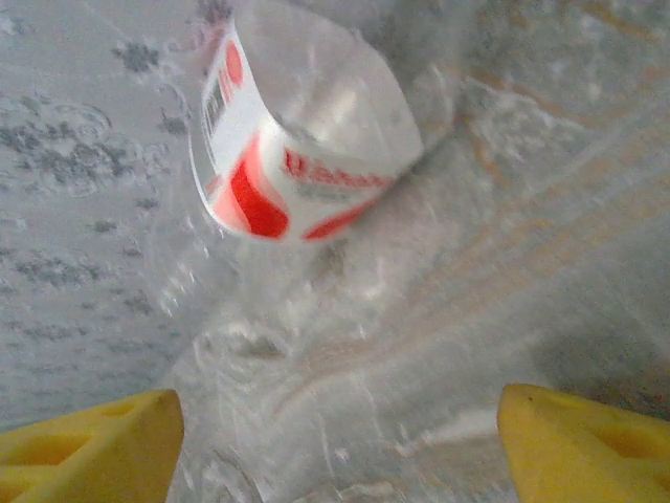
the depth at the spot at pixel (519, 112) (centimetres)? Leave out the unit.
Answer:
10.8
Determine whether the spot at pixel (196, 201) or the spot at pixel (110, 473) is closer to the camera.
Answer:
spot at pixel (110, 473)
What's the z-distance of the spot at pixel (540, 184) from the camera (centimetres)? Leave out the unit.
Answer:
10.2
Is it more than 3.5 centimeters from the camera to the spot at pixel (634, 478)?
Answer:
Yes.
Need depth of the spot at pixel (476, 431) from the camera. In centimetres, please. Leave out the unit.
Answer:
11.5
